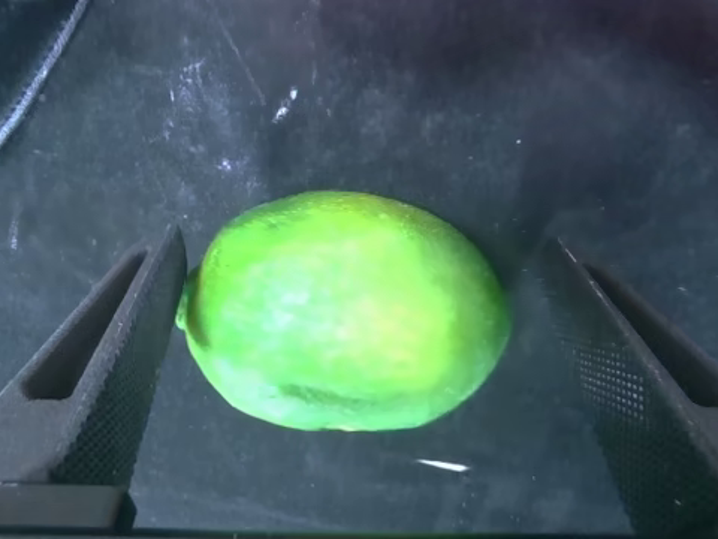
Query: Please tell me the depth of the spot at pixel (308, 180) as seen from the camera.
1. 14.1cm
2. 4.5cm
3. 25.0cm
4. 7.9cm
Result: 1
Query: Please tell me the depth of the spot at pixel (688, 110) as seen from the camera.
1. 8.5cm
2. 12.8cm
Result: 2
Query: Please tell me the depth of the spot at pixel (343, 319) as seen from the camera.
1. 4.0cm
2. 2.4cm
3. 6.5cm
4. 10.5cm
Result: 4
